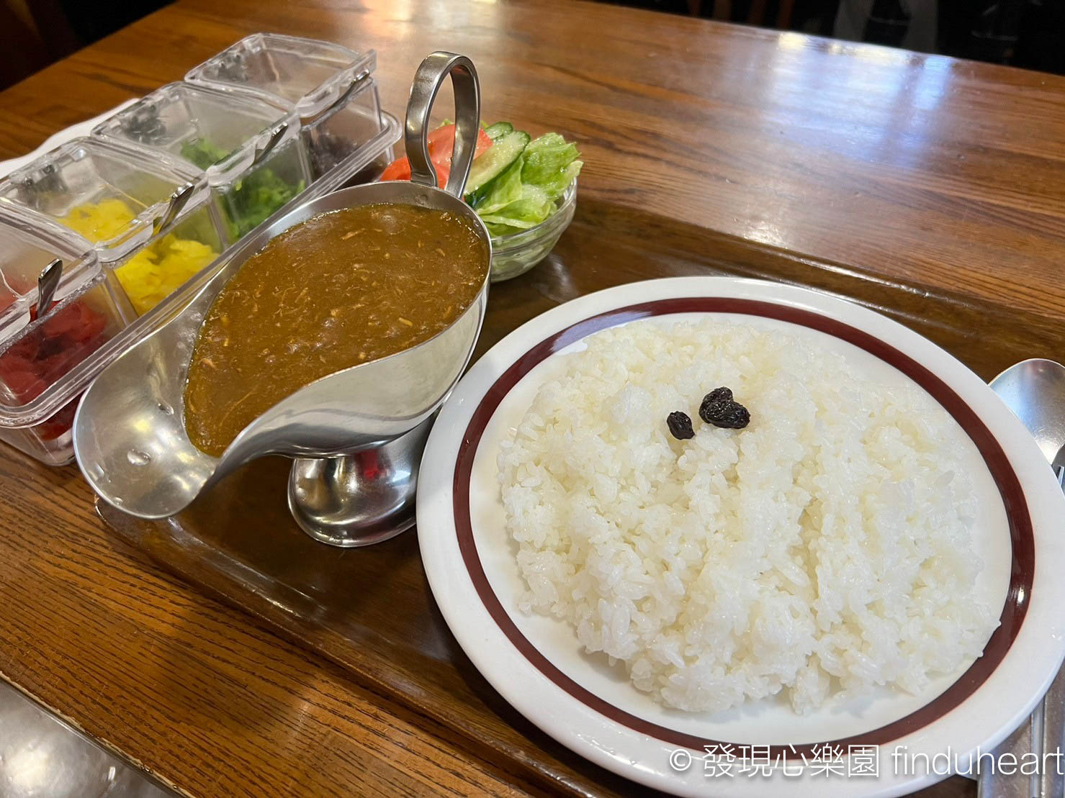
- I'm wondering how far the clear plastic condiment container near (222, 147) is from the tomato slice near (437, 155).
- 4.4in
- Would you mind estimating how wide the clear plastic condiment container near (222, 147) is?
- 2.9in
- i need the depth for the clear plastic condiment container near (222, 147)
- 18.7in
